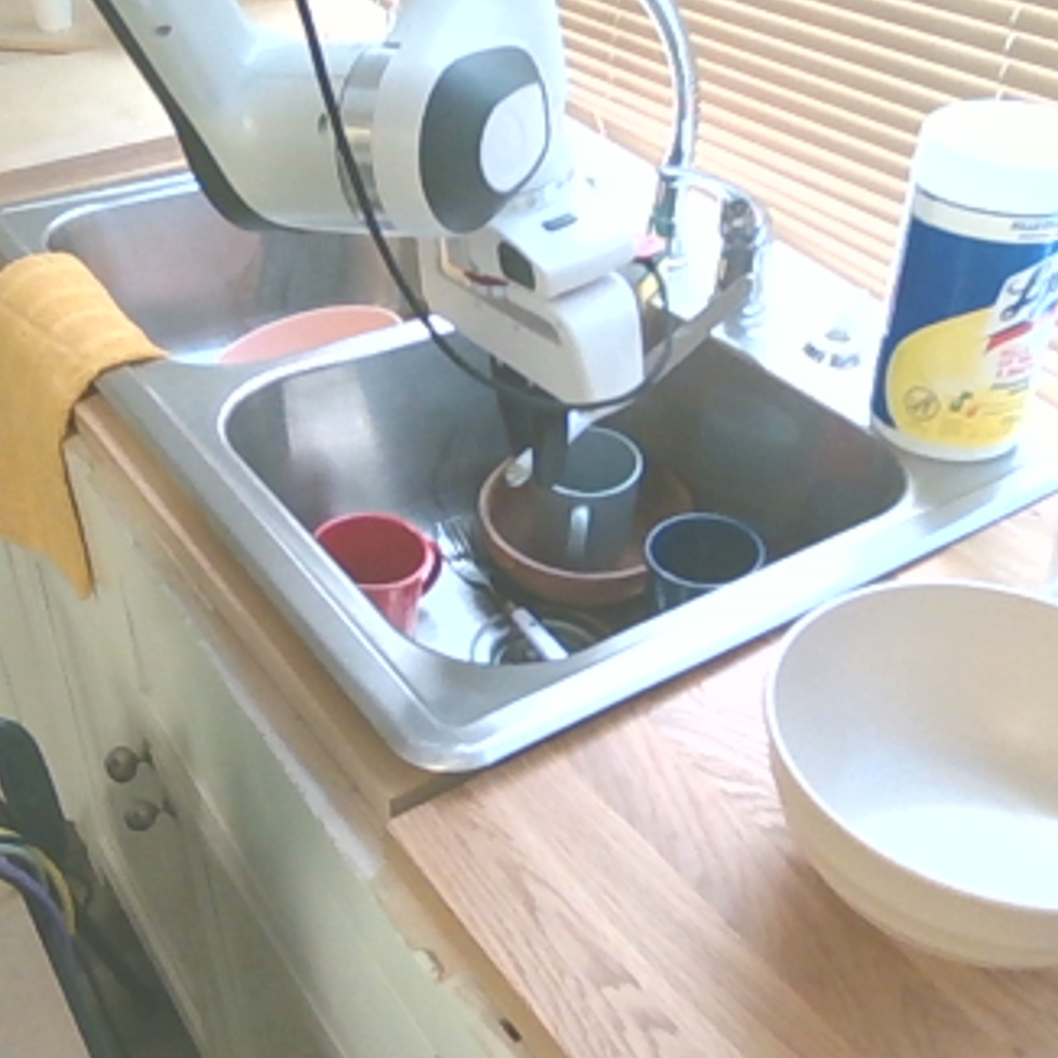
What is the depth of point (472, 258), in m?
0.729
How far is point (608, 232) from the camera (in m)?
0.710
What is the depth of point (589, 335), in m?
0.709
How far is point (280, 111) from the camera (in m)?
0.630
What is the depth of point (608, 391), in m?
0.729
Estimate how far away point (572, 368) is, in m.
0.718
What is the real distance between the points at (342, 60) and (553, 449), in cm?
30.1
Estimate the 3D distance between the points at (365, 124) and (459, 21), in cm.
7.3
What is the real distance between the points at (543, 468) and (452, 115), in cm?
29.8
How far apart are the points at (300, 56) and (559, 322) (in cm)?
19.2
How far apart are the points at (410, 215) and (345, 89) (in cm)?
6.7
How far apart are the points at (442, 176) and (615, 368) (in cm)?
16.8
